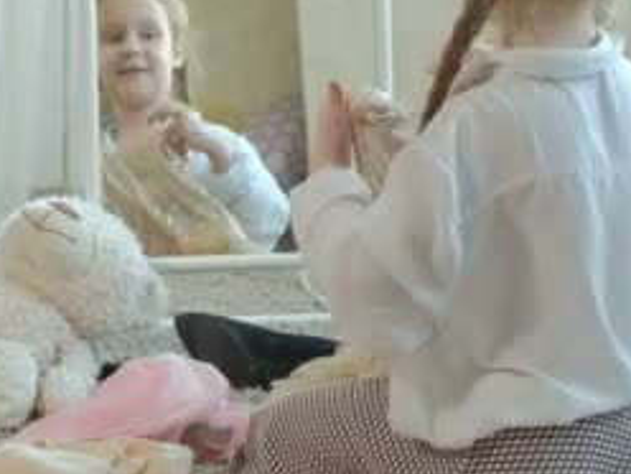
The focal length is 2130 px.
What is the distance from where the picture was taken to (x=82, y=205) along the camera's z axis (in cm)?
231

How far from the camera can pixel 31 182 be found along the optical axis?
302 centimetres

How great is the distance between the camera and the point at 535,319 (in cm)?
177

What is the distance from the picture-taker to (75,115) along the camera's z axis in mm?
2558

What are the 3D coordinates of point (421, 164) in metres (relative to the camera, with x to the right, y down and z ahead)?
(0.08, -0.06, 1.71)

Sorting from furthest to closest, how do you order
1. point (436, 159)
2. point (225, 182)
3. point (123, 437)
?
point (225, 182) > point (123, 437) > point (436, 159)

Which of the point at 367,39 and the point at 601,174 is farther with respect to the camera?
the point at 367,39

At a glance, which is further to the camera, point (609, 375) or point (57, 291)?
point (57, 291)

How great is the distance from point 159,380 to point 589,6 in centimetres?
60

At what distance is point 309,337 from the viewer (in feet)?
7.72

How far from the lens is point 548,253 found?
69.1 inches

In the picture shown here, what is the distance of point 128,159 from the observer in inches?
98.8

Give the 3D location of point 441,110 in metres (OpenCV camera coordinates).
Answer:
(0.10, -0.10, 1.76)

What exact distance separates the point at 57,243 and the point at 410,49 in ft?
2.79

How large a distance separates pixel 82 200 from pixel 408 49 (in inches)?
26.6

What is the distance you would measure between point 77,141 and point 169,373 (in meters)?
0.50

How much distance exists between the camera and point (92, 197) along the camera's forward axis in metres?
2.50

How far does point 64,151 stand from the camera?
3.03m

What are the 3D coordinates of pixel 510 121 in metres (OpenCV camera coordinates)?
(0.16, -0.09, 1.74)

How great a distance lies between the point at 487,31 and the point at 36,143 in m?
1.25

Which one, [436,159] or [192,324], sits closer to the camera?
[436,159]

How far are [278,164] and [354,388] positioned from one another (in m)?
0.67

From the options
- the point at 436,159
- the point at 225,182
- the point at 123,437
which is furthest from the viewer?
the point at 225,182
